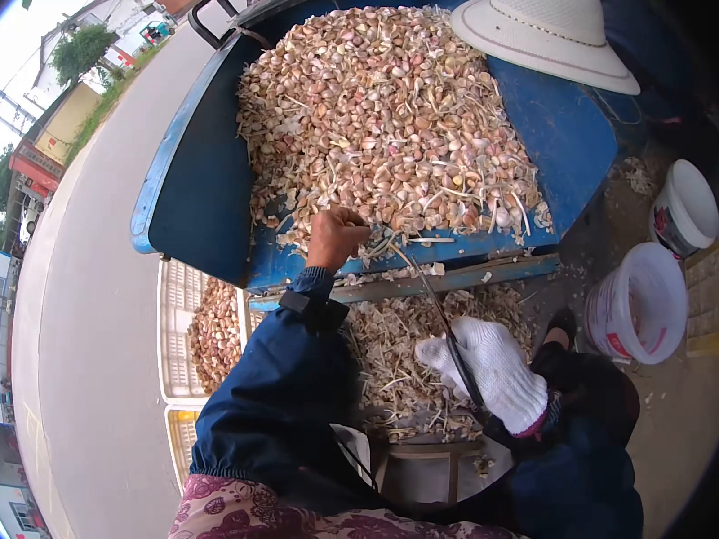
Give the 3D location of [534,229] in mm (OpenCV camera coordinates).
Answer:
(303, -70, 402)

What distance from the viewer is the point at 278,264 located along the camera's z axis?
1.751 feet

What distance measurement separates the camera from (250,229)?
0.587 metres

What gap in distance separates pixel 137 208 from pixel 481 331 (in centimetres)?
55.8

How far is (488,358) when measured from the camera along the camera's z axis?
0.220m

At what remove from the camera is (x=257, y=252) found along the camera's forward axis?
1.855ft

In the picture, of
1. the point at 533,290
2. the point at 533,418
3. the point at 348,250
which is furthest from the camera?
the point at 533,290

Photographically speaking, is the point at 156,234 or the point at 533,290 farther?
the point at 533,290

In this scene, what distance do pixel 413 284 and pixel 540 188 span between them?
30.4 cm

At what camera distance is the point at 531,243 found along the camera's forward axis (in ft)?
1.297

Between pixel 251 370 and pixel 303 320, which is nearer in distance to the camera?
pixel 251 370

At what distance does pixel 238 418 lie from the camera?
0.222 metres

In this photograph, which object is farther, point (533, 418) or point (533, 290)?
point (533, 290)

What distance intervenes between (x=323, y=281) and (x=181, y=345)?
28.53 inches

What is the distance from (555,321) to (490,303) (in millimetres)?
221

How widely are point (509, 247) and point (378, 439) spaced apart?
0.609 meters

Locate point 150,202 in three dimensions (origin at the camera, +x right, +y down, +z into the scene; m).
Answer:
(-0.344, -0.115, 0.352)

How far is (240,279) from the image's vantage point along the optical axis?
1.797 feet

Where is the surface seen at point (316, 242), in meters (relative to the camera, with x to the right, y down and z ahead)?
(-0.058, -0.037, 0.373)

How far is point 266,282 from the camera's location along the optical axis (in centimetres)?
53.1

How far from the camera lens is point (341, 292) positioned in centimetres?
48.6

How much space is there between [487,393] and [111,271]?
93.78 inches

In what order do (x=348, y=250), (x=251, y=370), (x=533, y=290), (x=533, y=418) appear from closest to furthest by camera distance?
1. (x=533, y=418)
2. (x=251, y=370)
3. (x=348, y=250)
4. (x=533, y=290)
